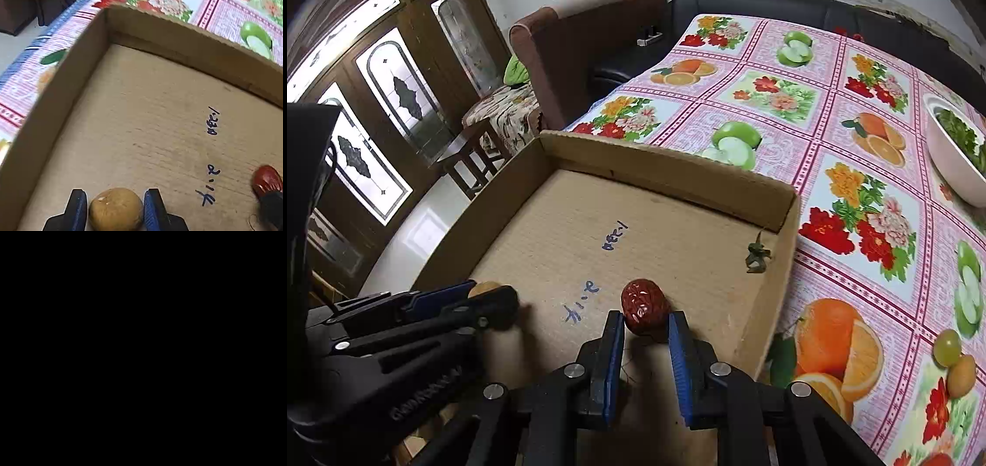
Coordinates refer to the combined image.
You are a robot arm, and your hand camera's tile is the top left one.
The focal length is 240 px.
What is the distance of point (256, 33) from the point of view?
0.242 m

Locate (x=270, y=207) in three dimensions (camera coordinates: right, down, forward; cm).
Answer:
(7.7, 5.1, 12.0)

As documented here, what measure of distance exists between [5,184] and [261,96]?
0.202 m

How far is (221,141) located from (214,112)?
0.024 metres

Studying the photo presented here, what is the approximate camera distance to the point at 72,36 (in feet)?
0.662

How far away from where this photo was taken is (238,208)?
0.145 m

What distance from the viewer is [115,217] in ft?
0.351

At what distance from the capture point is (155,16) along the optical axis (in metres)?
0.168

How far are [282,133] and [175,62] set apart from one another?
109mm

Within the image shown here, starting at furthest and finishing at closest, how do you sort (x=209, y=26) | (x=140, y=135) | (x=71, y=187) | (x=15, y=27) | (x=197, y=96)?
(x=15, y=27)
(x=209, y=26)
(x=197, y=96)
(x=140, y=135)
(x=71, y=187)

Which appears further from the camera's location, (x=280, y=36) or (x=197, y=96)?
(x=280, y=36)

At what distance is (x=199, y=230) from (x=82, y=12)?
21.6cm

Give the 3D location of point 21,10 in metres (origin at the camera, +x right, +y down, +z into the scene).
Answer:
(-0.654, -0.605, 1.156)

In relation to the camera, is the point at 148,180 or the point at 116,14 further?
the point at 116,14

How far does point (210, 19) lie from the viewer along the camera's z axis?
240 millimetres

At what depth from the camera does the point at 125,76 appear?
7.20 inches

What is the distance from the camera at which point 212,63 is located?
0.186m
